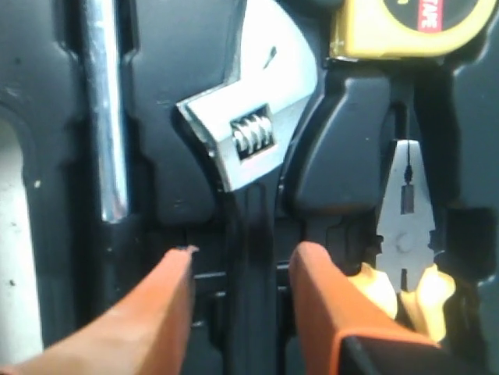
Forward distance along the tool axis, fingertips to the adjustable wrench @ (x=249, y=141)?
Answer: Roughly 0.025 m.
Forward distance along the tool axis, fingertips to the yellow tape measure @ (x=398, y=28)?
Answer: Roughly 0.040 m.
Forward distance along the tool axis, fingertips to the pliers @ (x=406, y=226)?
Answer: Roughly 0.034 m.
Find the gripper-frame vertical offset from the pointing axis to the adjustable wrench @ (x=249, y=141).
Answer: Up: 0.036 m.
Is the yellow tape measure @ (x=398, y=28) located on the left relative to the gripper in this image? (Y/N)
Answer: N.
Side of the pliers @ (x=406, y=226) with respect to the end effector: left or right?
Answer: Right.
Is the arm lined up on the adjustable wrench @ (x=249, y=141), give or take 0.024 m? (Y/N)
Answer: N.
